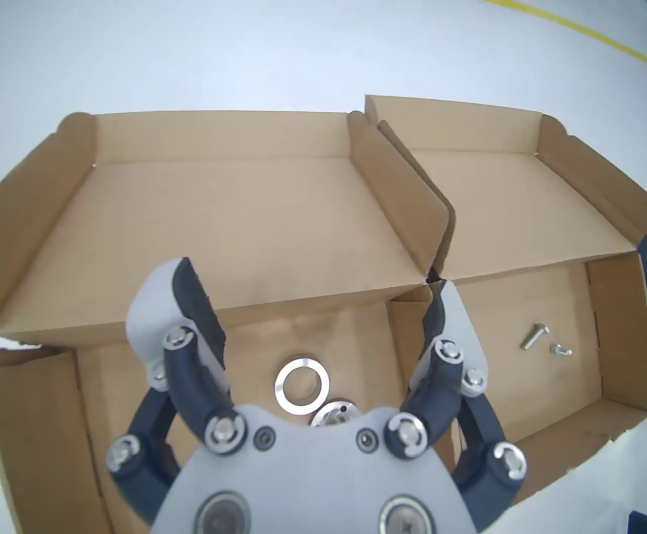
1. farther from camera: the hub seen at (336, 412) than the spot at (339, 477)? Return JSON.
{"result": true}
2. Identify whichever of the spot at (354, 317) and the spot at (274, 39) lies farther from the camera. Return JSON.
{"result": "spot at (274, 39)"}
3. Determine whether the spot at (269, 211) is positioned at a distance of less than 5 inches from the camera. Return JSON.
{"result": false}
4. Determine whether the spot at (537, 174) or the spot at (113, 459) is closer to the camera. Return JSON.
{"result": "spot at (113, 459)"}
5. How far is the spot at (274, 39) away from the hub seen at (336, 412)? Give it in inches. A rough figure will do. Return JSON.
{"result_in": 19}
